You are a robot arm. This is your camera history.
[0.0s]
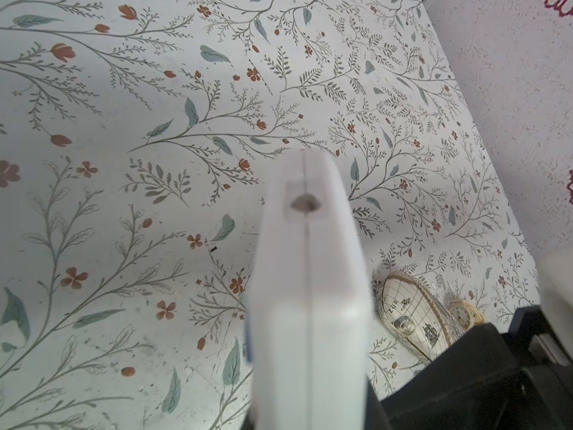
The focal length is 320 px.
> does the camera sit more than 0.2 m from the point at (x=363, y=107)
yep
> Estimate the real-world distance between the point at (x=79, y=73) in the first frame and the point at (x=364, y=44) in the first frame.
0.398 m
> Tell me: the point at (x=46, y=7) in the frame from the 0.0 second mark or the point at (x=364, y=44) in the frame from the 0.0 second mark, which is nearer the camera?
the point at (x=46, y=7) in the frame from the 0.0 second mark
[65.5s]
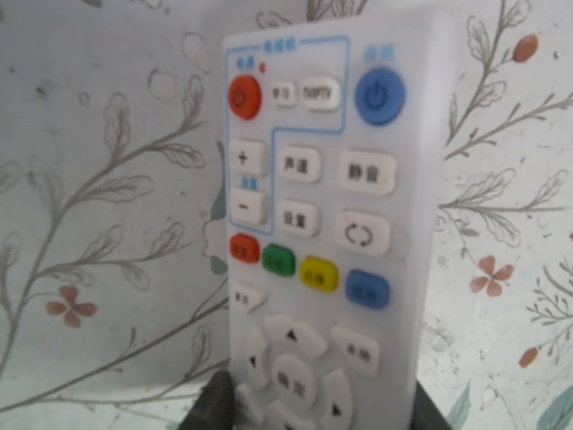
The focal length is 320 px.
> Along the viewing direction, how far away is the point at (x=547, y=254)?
0.100 m
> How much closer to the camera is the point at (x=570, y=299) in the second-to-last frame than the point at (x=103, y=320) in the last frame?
0.043 m
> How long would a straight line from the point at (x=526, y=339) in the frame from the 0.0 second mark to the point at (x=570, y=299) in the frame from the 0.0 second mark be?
0.090 m
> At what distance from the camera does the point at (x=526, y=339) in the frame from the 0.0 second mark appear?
0.129 m
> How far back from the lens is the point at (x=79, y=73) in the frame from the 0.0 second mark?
0.277 m
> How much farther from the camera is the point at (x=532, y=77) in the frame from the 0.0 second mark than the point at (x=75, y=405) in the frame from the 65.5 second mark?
0.466 m
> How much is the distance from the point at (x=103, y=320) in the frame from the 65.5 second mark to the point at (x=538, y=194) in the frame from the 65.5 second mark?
0.137 m
